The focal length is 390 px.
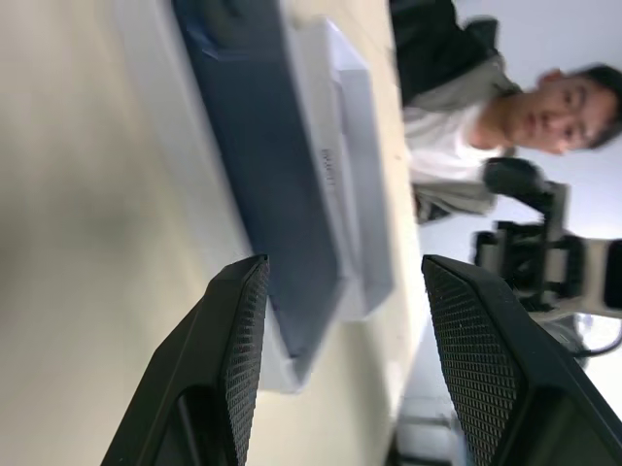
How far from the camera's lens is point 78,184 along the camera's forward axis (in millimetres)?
102

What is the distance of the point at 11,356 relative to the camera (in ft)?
0.274

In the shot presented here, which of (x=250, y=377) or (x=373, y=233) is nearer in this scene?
(x=250, y=377)

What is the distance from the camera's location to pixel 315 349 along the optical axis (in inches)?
6.78

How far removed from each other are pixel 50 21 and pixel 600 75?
1098 millimetres

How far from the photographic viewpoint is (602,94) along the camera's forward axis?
33.58 inches

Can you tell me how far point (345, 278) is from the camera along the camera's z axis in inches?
8.67

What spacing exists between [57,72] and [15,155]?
2.7 centimetres

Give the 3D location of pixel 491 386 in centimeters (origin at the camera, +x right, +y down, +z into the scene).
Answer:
(3.1, 2.7, 6.6)

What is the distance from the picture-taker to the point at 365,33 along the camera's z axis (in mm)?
476

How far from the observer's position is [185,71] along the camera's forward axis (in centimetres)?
11.5

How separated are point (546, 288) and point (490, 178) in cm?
7.6

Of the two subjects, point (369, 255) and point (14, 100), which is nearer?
point (14, 100)

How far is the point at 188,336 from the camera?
2.67 inches

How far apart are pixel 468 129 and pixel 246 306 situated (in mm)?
946

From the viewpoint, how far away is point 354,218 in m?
0.318

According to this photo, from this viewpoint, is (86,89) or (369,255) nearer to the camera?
(86,89)

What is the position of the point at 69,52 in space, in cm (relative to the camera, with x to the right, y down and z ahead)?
(-6.7, -5.1, 10.3)

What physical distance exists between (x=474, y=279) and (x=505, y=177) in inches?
7.04

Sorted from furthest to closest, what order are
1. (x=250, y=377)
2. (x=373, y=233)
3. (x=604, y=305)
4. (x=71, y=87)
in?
(x=373, y=233) > (x=604, y=305) > (x=71, y=87) > (x=250, y=377)

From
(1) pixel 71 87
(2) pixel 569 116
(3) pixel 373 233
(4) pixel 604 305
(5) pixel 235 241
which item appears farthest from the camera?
(2) pixel 569 116

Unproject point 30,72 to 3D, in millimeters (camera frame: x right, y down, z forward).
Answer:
(-71, -41, 94)

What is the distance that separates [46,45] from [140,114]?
0.030 m
